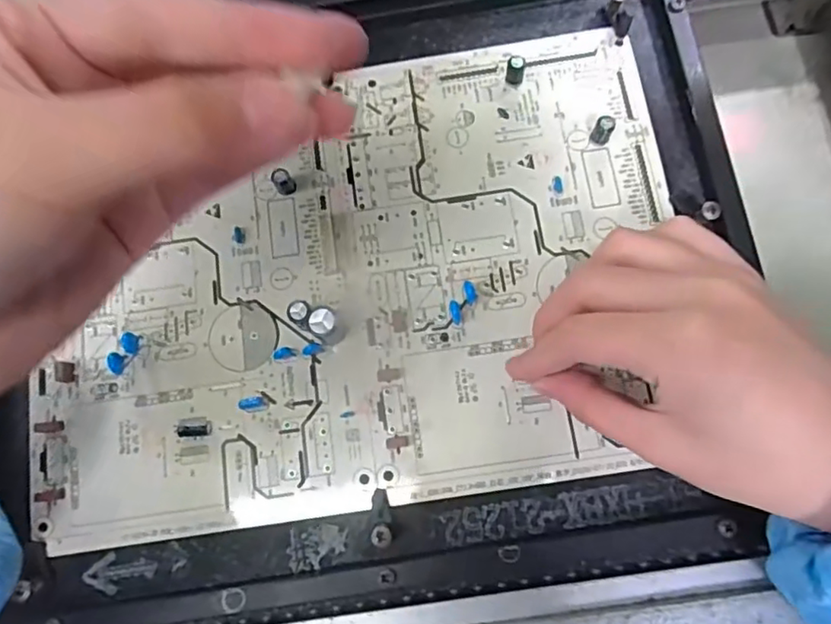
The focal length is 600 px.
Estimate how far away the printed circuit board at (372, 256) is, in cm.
26.4
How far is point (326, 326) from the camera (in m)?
0.243
